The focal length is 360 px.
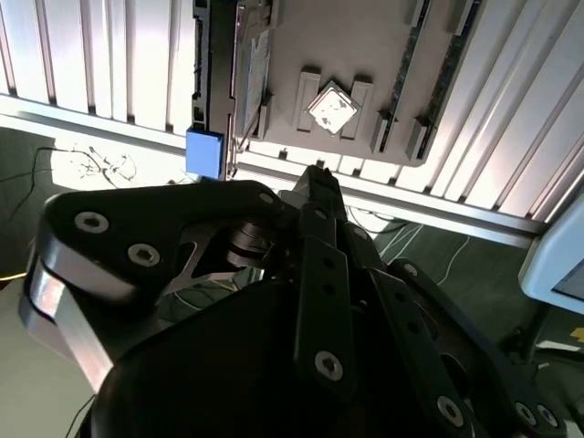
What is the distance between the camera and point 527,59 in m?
0.314

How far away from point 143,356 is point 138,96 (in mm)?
349

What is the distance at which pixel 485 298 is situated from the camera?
5.212 ft

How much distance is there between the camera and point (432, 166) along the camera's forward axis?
374 mm

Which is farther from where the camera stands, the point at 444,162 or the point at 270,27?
the point at 444,162

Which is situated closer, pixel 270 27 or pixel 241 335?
pixel 241 335

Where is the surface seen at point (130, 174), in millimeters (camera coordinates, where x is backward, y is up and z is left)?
(-1344, 159, 598)

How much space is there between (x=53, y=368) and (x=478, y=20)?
183.4cm

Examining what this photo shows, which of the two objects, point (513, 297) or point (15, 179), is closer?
point (15, 179)

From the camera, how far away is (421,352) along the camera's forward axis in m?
0.078

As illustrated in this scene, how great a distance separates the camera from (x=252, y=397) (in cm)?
6.3

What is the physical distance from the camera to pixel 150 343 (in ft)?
0.213

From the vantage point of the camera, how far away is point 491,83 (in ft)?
1.071

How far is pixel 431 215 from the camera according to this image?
1.324 feet

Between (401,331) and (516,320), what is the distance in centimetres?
192.7

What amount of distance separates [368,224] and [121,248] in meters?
1.388

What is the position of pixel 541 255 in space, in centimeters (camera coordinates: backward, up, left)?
(-38.5, -4.2, -27.0)

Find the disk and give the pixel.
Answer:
(254,74)
